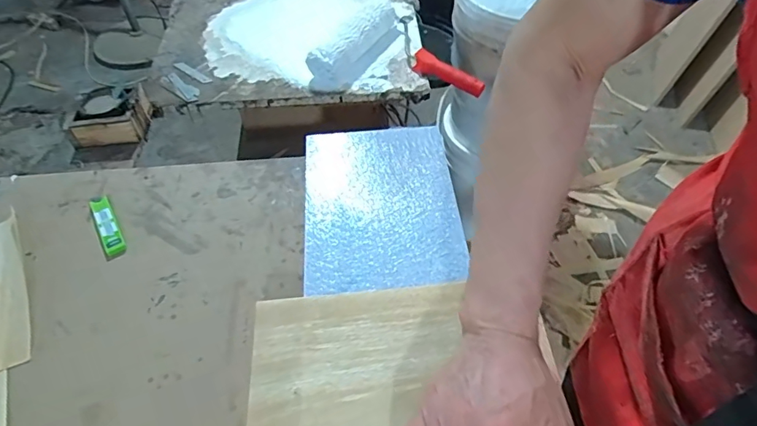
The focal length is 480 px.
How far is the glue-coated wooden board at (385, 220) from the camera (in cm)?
62.8
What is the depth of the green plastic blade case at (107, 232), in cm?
65.7
